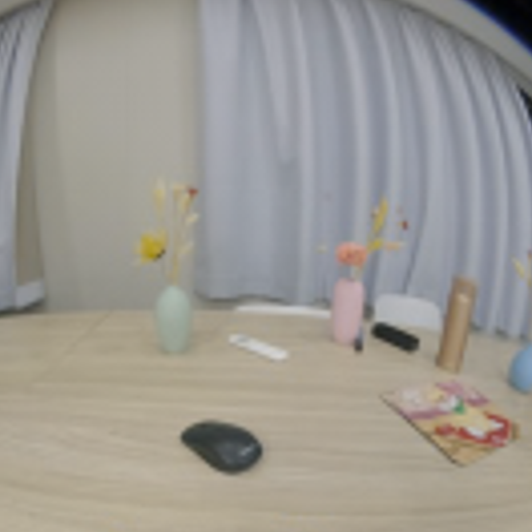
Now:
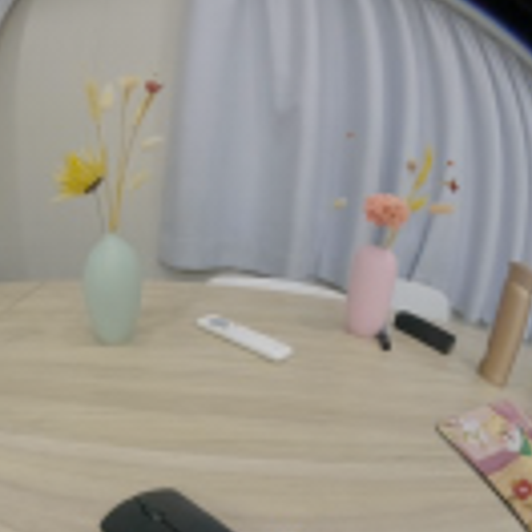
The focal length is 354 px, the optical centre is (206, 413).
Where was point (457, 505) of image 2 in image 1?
[384, 433]
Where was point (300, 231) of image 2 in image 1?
[305, 263]
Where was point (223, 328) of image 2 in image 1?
[246, 343]
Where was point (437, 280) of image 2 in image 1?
[428, 291]
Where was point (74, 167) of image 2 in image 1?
[147, 243]
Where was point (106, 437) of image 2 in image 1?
[181, 401]
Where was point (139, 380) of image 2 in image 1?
[194, 374]
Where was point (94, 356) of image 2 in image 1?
[164, 361]
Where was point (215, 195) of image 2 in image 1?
[237, 236]
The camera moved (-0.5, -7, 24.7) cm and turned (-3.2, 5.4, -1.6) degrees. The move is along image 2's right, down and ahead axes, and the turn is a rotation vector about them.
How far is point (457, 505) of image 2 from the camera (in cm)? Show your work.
Same point in image 1: (384, 433)
Lens distortion: too large to triangulate
Estimated depth ~ 23.8 cm
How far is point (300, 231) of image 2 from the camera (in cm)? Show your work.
Same point in image 1: (305, 263)
Lens distortion: too large to triangulate
Estimated depth ~ 84.7 cm
